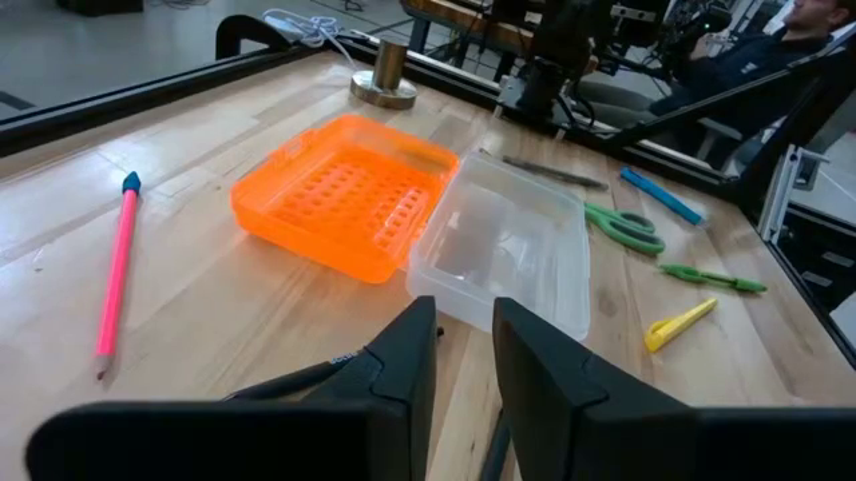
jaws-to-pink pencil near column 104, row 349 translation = 17.7 cm to the left, 6.9 cm down, 9.0 cm forward.
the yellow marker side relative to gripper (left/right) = Right.
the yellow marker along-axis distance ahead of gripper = 22.0 cm.
